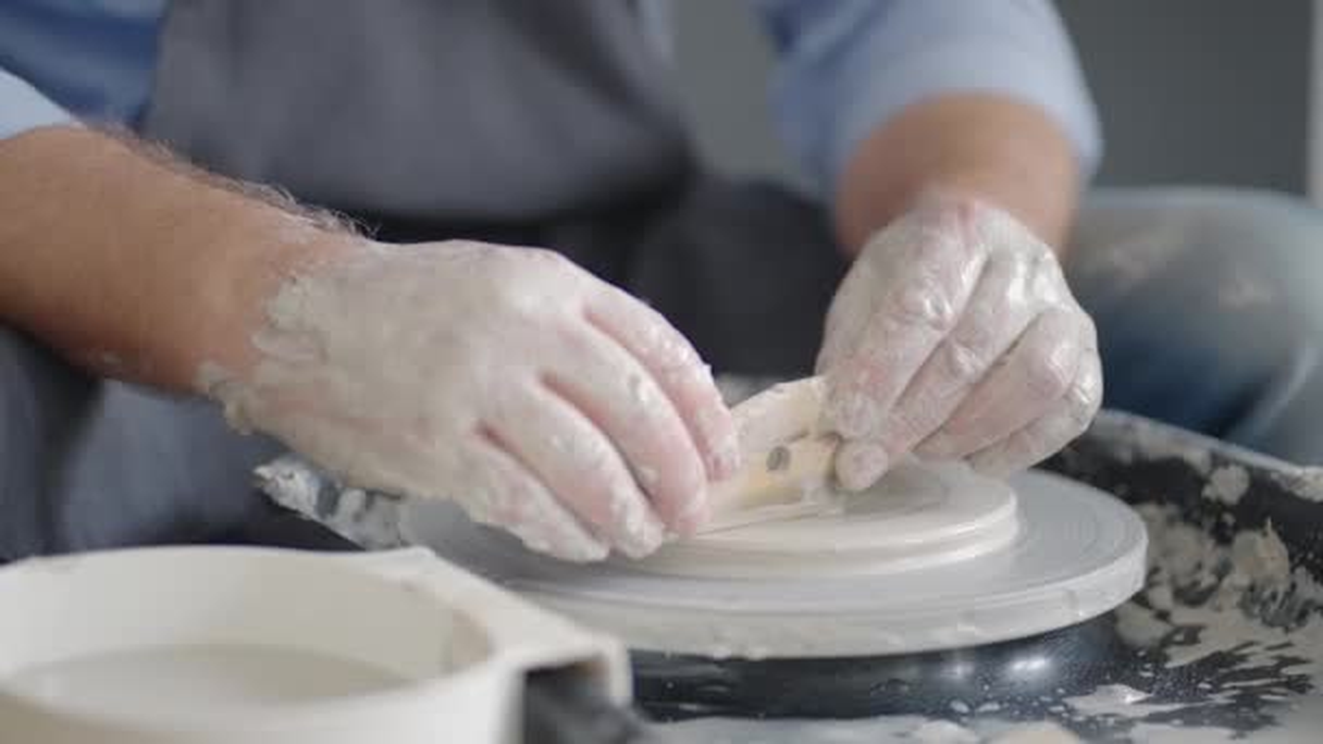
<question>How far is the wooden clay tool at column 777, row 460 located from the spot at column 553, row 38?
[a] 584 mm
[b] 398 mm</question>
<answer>[b]</answer>
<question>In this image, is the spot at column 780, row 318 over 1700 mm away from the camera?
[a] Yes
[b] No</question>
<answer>[b]</answer>
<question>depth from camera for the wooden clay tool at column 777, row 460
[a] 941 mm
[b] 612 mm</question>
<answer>[a]</answer>
